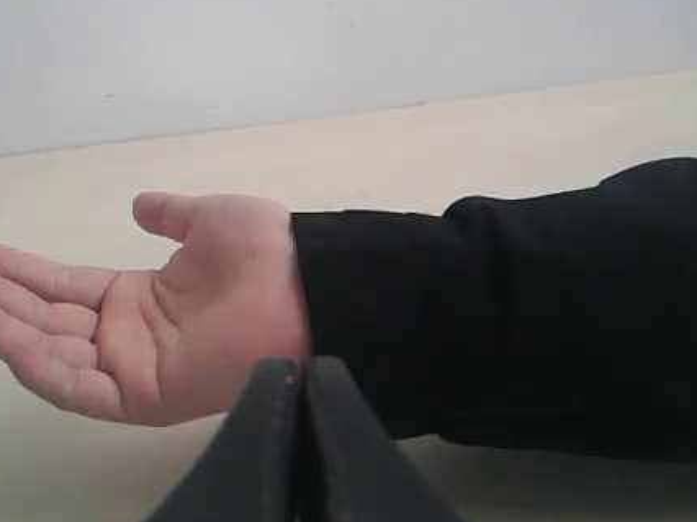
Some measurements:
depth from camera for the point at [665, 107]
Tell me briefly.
Close to 0.650 metres.
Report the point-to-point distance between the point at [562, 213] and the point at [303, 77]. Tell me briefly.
I'd say 0.393 metres.
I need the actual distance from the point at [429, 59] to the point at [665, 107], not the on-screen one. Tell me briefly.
It comes to 0.187 metres.
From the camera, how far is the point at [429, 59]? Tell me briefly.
It's 0.655 metres away.
